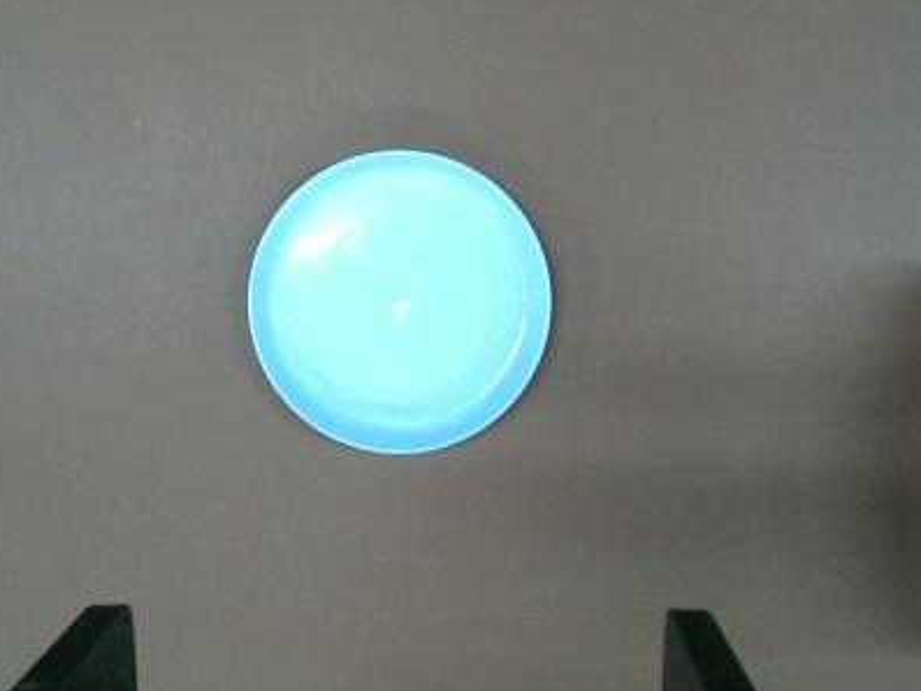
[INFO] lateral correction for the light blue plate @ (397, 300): left
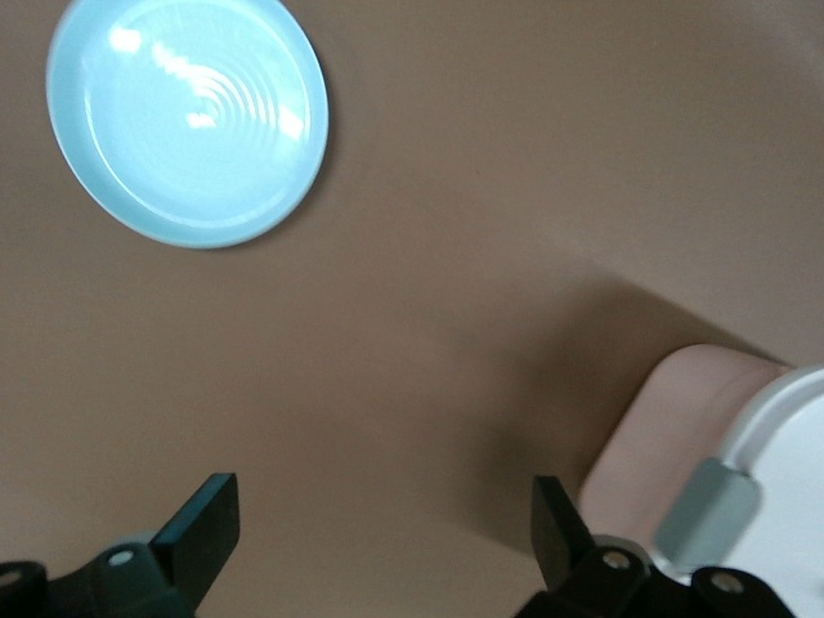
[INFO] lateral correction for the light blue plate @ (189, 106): left
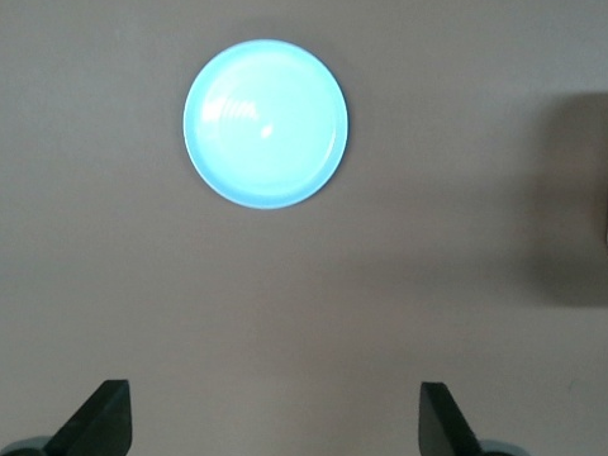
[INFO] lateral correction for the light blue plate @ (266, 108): left
